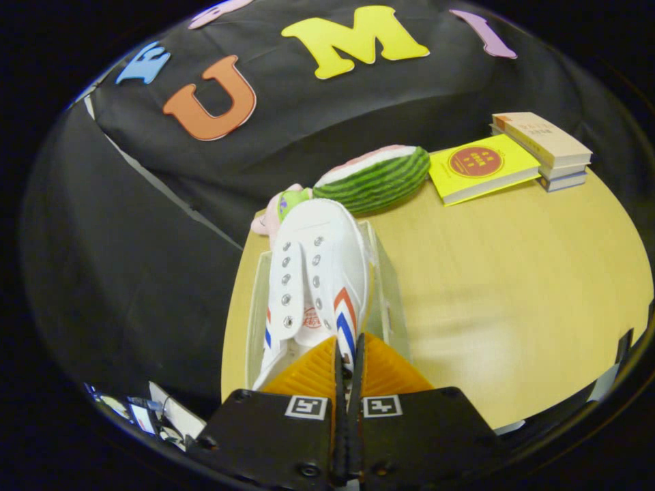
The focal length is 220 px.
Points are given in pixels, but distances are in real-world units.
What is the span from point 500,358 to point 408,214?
39.5 cm

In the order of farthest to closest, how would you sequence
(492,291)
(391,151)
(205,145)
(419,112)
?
(205,145), (419,112), (391,151), (492,291)

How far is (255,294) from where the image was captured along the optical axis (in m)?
0.28

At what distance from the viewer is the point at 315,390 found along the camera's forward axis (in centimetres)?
7.8

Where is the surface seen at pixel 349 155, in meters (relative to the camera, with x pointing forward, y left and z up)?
(0.644, -0.065, 0.331)

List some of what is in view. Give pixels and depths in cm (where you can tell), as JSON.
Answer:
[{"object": "white shoe", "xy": [318, 273], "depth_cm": 14.4}, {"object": "clear box", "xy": [391, 286]}]

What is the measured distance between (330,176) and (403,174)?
156mm

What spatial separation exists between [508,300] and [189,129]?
991 mm

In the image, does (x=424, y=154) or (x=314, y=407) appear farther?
(x=424, y=154)

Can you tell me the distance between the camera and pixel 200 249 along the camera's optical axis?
2.649 ft

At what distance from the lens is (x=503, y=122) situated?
13.43 inches

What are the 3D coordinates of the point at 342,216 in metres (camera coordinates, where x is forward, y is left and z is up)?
(0.160, -0.011, 0.024)

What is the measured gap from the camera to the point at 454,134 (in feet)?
1.78

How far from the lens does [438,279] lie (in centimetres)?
34.6

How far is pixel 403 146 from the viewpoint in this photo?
44.4 cm

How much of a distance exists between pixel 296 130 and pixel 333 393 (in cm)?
69.6

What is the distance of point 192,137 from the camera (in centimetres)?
55.2

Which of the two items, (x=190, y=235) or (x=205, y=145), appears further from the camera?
(x=190, y=235)
